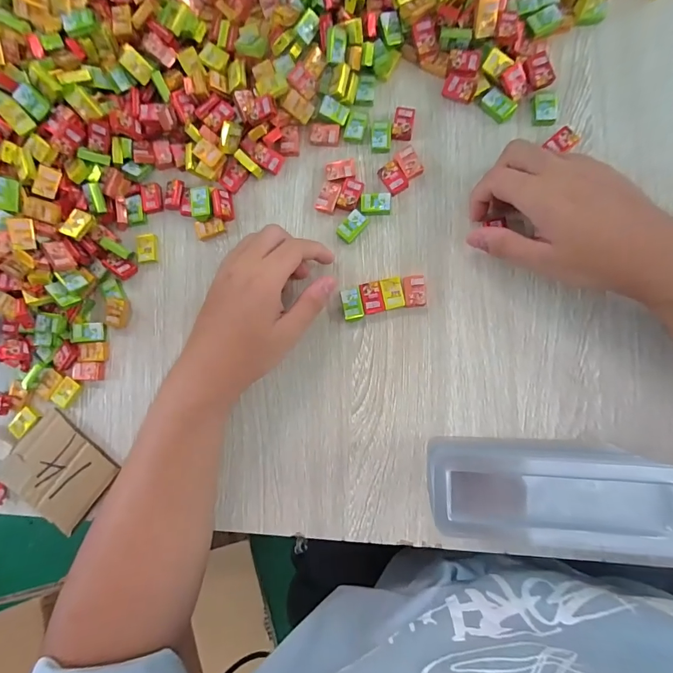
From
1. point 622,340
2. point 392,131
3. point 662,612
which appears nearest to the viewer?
point 662,612

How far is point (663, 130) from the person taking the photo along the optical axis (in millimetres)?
325

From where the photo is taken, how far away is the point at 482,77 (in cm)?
33.7

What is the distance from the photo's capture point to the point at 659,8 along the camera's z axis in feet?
1.11

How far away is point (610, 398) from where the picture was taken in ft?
1.01

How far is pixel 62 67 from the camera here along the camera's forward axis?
1.135 ft

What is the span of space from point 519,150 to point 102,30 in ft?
1.23

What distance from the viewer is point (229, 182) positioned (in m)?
0.36

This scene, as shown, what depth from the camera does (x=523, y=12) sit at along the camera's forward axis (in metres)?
0.33

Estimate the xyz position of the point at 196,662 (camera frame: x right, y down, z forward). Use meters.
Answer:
(-0.241, 0.562, 0.678)

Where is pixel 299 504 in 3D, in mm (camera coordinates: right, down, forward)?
(-31, 143, 335)

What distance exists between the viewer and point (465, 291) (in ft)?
1.09

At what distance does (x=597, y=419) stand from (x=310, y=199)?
0.30 meters

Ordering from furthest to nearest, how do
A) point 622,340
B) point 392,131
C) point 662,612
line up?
point 392,131, point 622,340, point 662,612

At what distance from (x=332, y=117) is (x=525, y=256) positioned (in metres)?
0.20

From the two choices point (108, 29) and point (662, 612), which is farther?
point (108, 29)

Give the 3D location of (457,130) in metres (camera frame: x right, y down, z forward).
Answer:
(0.107, -0.182, 0.347)

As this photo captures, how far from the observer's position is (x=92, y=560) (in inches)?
11.64

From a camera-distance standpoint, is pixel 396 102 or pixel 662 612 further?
pixel 396 102

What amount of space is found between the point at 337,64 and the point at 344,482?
1.184ft

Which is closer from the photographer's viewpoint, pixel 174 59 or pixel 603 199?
pixel 603 199

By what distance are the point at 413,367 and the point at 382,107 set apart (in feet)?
0.78
